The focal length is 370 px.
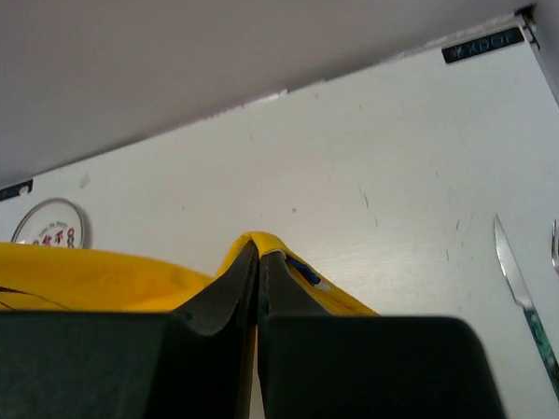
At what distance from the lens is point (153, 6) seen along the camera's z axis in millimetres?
481

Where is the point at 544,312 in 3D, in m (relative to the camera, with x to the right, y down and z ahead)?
(0.314, 0.122, 0.429)

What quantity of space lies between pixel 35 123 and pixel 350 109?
56.8 cm

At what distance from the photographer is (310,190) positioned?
58.1cm

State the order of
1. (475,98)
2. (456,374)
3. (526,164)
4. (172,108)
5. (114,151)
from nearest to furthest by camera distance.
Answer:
(456,374), (526,164), (475,98), (172,108), (114,151)

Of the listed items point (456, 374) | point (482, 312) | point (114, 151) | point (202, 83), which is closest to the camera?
point (456, 374)

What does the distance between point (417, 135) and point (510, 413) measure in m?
0.374

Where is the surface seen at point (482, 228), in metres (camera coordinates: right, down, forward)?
(0.268, 0.025, 0.480)

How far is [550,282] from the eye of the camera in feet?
1.433

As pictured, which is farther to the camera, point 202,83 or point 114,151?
point 114,151

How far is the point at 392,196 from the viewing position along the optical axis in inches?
21.03

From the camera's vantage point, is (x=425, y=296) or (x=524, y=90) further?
(x=524, y=90)

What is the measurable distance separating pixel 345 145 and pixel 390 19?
200mm

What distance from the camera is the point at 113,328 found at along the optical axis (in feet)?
0.109

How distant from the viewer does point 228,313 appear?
0.079 m

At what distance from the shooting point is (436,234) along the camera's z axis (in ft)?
1.631

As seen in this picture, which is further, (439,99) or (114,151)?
(114,151)

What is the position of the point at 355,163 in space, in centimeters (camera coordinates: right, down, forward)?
(11.8, -7.1, 57.0)

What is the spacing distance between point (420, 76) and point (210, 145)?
1.239ft

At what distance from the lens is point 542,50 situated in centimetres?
53.7

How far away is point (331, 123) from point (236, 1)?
0.759 feet

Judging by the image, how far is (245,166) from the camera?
0.637m

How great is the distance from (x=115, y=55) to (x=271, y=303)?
58.1cm
